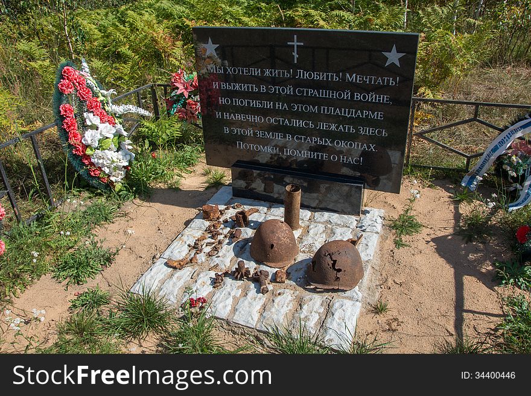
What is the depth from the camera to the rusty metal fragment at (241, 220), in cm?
449.2
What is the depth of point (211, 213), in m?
4.65
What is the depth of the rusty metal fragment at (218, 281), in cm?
374.7
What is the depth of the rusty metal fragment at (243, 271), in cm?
378.9
